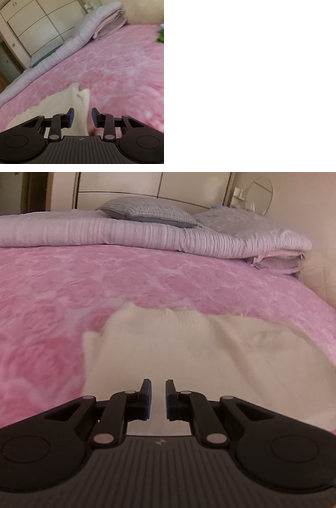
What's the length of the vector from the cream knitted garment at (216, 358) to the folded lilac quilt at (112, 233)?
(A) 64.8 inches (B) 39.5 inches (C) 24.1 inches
C
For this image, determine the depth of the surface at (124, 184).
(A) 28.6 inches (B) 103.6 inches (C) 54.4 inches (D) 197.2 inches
C
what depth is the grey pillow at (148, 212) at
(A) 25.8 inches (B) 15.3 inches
A
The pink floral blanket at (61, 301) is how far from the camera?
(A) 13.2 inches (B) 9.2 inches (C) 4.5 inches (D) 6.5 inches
A
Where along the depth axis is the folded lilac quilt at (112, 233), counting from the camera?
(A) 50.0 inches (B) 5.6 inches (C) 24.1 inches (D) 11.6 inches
C
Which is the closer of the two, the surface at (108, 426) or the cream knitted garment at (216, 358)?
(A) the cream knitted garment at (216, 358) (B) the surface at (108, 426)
B
